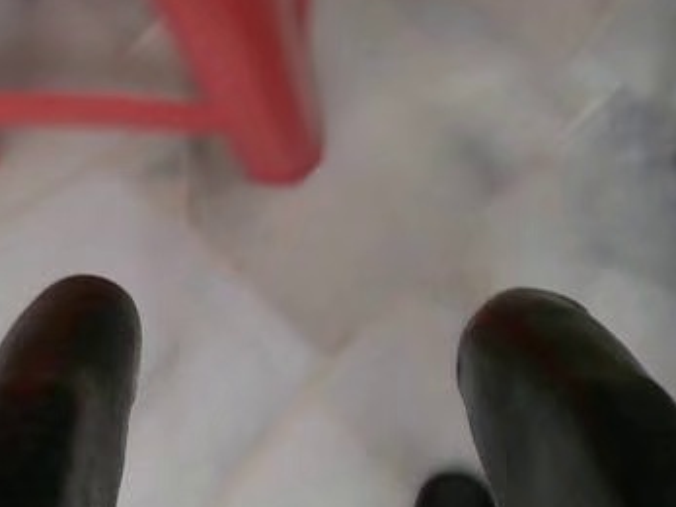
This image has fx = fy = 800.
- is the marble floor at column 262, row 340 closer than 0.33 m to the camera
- No
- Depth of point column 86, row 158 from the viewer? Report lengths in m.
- 0.698 m
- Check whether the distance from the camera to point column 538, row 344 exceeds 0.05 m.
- Yes
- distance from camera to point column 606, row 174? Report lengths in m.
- 0.695 m
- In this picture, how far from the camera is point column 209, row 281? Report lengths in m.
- 0.673 m
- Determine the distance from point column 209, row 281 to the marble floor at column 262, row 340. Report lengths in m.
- 0.068 m
